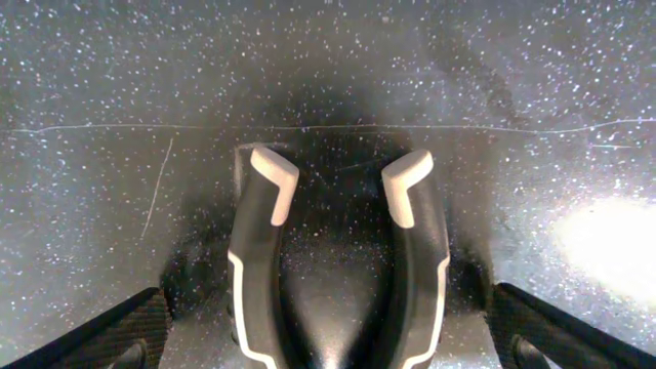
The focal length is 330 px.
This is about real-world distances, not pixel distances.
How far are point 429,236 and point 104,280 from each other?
89 mm

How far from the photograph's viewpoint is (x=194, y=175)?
86 millimetres

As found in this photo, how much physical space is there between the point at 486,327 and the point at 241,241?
0.078 m

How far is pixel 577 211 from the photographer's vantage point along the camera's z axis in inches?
3.69

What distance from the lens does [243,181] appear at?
8.7 centimetres

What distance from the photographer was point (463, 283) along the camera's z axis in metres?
0.096

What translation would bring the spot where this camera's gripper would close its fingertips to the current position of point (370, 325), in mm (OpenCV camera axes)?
(14, 5, 1)

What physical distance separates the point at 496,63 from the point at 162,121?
0.086 m

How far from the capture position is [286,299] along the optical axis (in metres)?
0.095

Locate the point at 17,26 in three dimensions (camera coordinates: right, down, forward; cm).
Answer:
(-7.1, -3.8, 7.8)

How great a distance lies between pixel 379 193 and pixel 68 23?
0.087m

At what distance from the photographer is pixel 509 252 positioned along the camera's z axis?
0.095m

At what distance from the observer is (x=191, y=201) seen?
88 millimetres

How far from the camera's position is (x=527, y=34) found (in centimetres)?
8.4

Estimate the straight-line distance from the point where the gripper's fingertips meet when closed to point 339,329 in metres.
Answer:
0.009

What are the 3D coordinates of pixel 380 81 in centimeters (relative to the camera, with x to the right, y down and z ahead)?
(1.5, -2.6, 8.4)

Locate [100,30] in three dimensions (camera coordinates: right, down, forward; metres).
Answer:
(-0.053, -0.037, 0.079)

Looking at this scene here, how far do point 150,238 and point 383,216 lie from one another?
0.064 metres

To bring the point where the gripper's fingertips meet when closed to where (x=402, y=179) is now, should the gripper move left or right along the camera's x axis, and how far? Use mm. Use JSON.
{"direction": "right", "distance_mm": 19}

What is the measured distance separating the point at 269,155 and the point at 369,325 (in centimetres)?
5.8

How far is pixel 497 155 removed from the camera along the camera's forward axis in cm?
8.9
